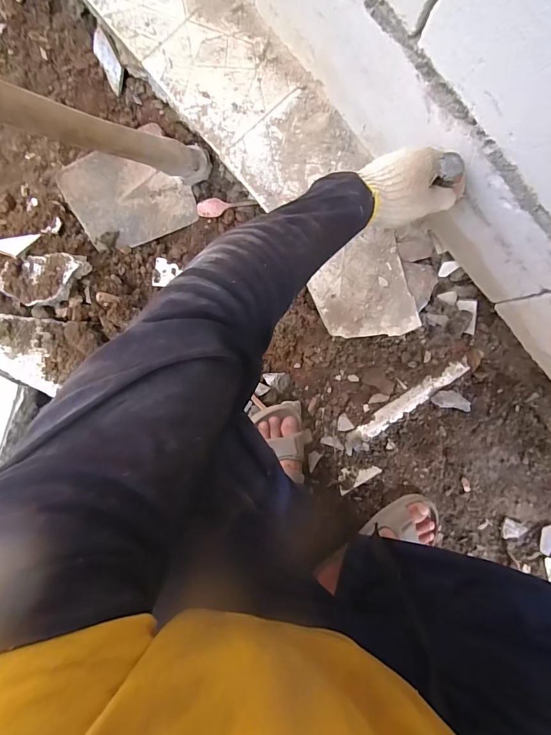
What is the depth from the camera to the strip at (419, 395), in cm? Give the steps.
Opposite edges: (360, 435), (465, 361)
Real span across the line of sight ≈ 23.5 cm
Span in pixels = √((465 − 360)² + (435 − 361)²) = 128 px
Focal length ≈ 380 px
Depth = focal length × real span / span in pixels = 380 × 23.5 / 128 = 69.8 cm
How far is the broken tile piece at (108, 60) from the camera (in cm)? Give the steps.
Opposite edges: (94, 32), (122, 90)
Real span across the line of sight ≈ 11.4 cm
Span in pixels = √((122 − 94)² + (90 − 32)²) = 64 px
Depth = focal length × real span / span in pixels = 380 × 11.4 / 64 = 67.7 cm
